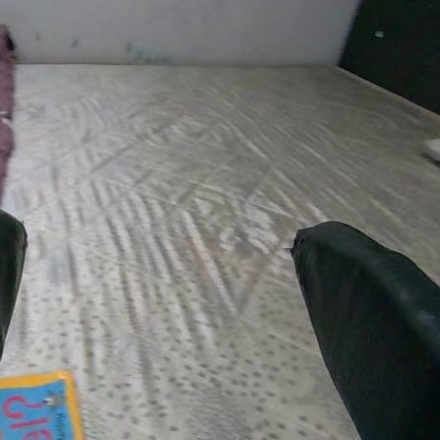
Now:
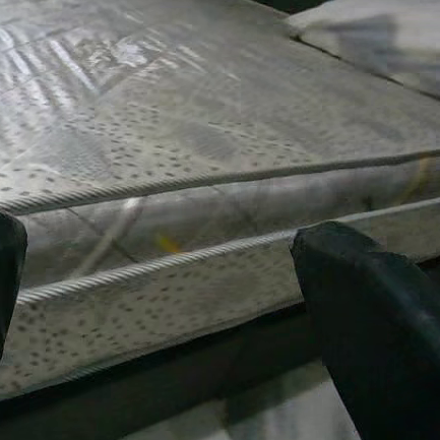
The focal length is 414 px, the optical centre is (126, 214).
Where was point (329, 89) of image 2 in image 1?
out of view
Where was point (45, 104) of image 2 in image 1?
[188, 340]
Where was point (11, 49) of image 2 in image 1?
[149, 233]
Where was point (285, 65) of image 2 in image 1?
[428, 228]
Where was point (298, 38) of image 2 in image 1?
out of view
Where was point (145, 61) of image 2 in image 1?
[277, 240]
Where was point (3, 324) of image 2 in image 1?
on the gripper
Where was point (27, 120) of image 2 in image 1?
[175, 370]
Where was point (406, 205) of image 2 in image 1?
out of view
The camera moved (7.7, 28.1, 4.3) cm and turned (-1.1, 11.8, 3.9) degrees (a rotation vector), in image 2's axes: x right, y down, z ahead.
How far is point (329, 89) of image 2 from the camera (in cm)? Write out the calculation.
Match in image 1: out of view, so can't triangulate
Depth ≈ 74.1 cm
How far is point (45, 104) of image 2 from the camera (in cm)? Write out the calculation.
Match in image 1: (188, 340)
Lens distortion: small
Corrected for the turn = (188, 340) rotated by (1.1, -11.8, -3.9) degrees = (110, 328)
Parallax in y = 328 − 104 = 224 px
Pixels from centre = 328 − 214 = 114 px
Depth = (focal length × move down − pixels from centre × move ahead) ÷ parallax = (414 × 28.1 − 114 × 4.3) ÷ 224 = (11633.4 − 490.2) ÷ 224 = 11143.2 ÷ 224 = 49.7 cm
